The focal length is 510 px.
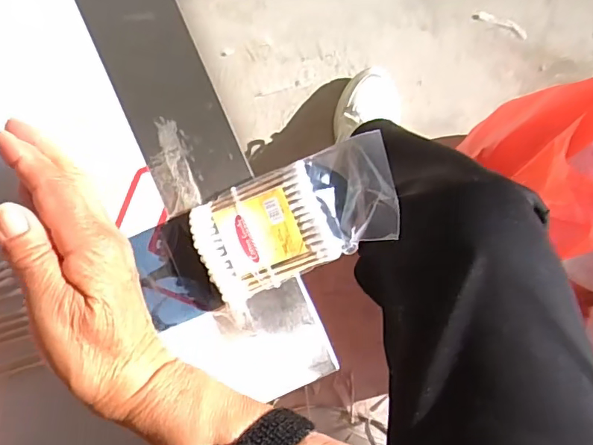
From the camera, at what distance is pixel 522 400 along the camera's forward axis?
27.8 cm

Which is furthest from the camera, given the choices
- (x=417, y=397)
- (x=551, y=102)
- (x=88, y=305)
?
(x=551, y=102)

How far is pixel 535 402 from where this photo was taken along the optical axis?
27.6cm

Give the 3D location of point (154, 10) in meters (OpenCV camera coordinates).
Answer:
(-0.087, -0.131, 0.315)

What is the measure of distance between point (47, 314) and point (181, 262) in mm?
95

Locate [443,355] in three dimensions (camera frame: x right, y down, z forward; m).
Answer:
(0.084, 0.076, 0.293)

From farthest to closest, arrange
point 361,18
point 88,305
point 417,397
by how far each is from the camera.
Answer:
point 361,18
point 417,397
point 88,305

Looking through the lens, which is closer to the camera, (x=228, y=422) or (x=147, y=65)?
(x=228, y=422)

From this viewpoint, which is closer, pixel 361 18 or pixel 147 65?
pixel 147 65

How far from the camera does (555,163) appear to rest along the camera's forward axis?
508mm

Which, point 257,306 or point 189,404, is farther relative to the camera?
point 257,306

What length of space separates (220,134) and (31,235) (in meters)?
0.124

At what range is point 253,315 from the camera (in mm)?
311

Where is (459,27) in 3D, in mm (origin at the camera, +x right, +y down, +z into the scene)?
(258, -307, 806)

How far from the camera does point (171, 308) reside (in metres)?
0.309

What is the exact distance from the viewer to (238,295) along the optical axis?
304mm

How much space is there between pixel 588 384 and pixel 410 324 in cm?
10.0

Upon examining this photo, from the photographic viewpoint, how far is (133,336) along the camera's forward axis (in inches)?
9.72

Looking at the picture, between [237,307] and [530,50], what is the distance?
28.91 inches

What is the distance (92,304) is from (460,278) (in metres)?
0.196

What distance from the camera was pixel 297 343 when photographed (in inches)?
12.29

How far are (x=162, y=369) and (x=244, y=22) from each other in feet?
2.101

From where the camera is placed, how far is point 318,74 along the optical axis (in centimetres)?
78.8
